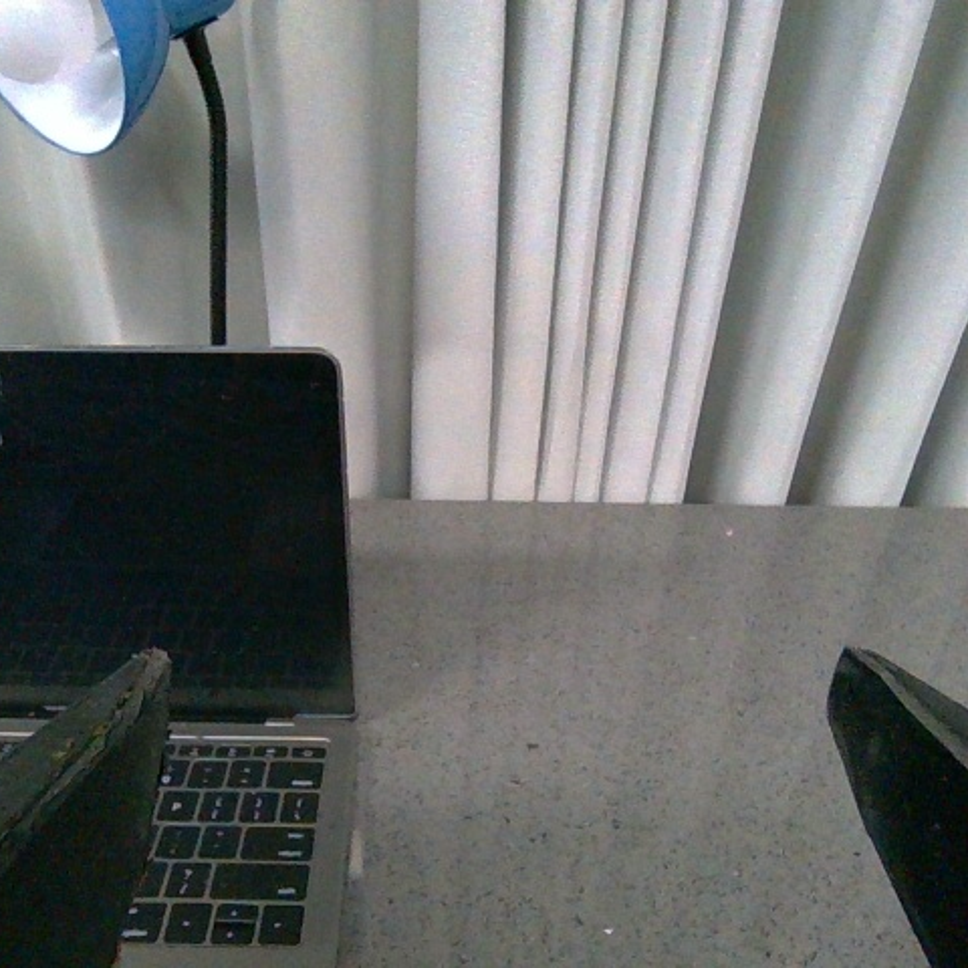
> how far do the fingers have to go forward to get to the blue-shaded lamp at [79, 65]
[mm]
roughly 323 mm
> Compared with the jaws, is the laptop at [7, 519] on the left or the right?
left
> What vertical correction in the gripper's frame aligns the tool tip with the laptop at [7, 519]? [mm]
down: 111 mm
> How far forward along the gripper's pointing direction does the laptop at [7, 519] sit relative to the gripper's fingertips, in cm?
roughly 21.4 cm
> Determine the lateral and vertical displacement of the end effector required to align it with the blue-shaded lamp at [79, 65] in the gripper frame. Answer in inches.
left: 6.3 in and up: 2.3 in
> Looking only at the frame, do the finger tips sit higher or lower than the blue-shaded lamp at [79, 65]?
lower
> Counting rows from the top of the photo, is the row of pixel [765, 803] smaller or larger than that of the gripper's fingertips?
larger
